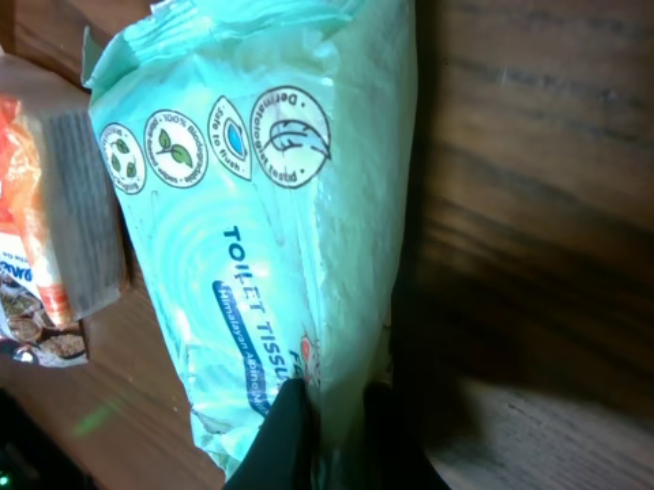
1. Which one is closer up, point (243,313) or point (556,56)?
Point (556,56)
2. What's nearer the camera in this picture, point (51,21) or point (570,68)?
Point (570,68)
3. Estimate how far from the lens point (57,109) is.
11.9 centimetres
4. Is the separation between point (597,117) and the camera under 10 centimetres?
Yep
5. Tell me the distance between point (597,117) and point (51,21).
14.5 centimetres
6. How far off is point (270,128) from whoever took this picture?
6.8 centimetres
